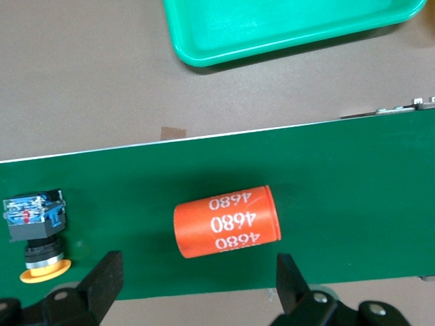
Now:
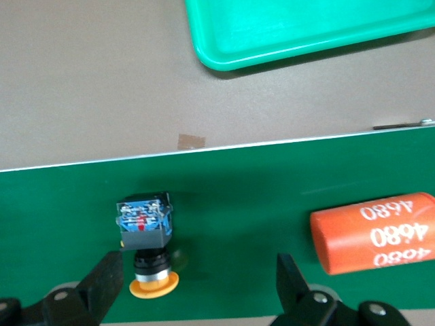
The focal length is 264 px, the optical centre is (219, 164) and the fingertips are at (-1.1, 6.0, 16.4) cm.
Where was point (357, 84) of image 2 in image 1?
[325, 78]
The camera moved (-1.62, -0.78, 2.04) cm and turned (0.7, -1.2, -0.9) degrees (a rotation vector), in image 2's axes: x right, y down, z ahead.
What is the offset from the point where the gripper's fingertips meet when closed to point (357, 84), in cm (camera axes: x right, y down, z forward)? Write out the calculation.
In image 1: (325, 78)
Lens distortion: small
Without the rotation = (325, 78) rotated by (-0.7, 1.2, 0.9) degrees = (332, 83)
Disparity in x = 332 − 357 = -25 px
Pixels from centre = 332 − 219 = 113 px
Depth = (focal length × move right − pixels from centre × move ahead) ÷ disparity = (264 × (-1.62) − 113 × 2.04) ÷ (-25) = (-427.68 − 230.52) ÷ (-25) = -658.2 ÷ (-25) = 26.3 cm
Right of the camera ≈ 13.9 cm
Down from the camera ≈ -8.1 cm
From the fingertips = (right, down, depth) − fingertips = (13.9, -8.1, 26.3) − (-1.1, 6.0, 16.4) = (15.0, -14.1, 9.9) cm
Would the fingertips close on that exact spot? no
